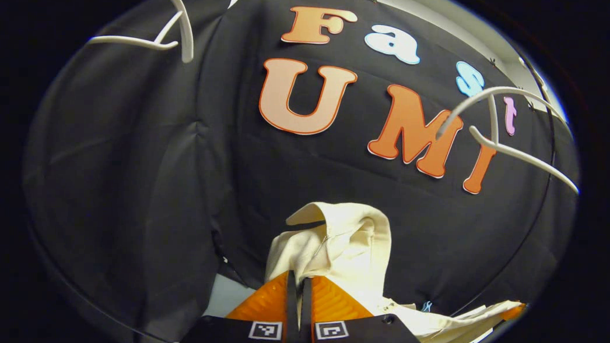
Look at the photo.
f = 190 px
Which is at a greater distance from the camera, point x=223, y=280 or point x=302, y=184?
Point x=223, y=280.
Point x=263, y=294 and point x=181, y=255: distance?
78.4 cm.
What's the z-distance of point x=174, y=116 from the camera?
49.9 cm.
